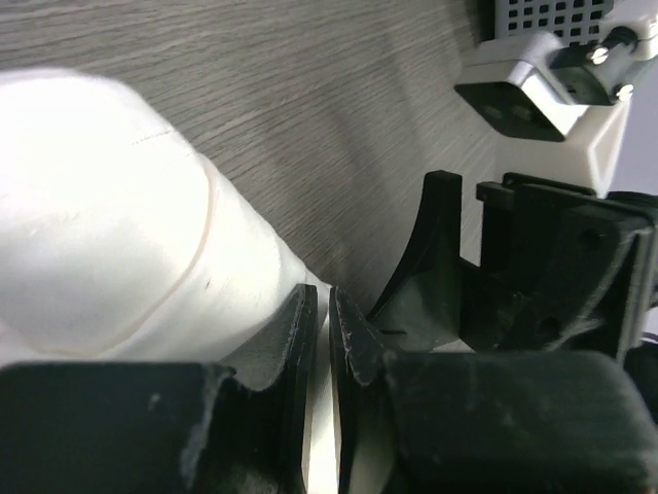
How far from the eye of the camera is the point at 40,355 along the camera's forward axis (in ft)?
0.347

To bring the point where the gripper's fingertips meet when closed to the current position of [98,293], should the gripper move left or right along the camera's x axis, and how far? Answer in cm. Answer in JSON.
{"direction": "left", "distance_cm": 5.8}

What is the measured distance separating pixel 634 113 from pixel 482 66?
1.651ft

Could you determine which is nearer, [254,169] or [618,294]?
[618,294]

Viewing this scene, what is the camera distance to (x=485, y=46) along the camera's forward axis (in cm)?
16.8

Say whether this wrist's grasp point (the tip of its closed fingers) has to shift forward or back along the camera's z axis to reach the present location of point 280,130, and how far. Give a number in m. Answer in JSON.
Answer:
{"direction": "forward", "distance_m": 0.045}

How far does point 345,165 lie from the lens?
0.760ft

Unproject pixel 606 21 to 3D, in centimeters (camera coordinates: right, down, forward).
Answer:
(10.0, -8.3, 14.5)

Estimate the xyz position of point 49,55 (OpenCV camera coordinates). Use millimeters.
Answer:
(-87, -60, 123)

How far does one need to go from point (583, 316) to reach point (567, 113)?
0.256 ft

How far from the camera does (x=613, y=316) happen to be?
0.138 metres

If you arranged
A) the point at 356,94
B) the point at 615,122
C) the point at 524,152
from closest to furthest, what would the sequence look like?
the point at 615,122 < the point at 524,152 < the point at 356,94

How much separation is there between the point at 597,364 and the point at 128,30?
0.549 ft

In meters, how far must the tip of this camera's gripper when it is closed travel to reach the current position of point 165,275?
0.057

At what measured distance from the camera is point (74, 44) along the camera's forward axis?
0.421 feet

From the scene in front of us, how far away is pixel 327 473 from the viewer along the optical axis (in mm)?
133

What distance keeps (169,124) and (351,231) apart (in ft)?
0.379

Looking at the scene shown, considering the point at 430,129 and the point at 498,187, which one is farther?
the point at 430,129

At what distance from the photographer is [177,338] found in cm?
11.7

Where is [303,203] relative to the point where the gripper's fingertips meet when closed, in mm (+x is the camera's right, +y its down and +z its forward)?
(-10, -41, 56)

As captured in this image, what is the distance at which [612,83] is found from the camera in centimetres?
14.2

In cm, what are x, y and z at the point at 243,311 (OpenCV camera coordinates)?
(-2.8, 2.0, 13.0)

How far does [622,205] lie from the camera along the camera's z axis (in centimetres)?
13.4

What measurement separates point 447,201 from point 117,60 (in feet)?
0.505

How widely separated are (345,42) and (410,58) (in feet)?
0.254

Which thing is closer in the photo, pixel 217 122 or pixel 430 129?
pixel 217 122

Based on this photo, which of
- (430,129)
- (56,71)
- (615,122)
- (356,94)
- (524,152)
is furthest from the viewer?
(430,129)
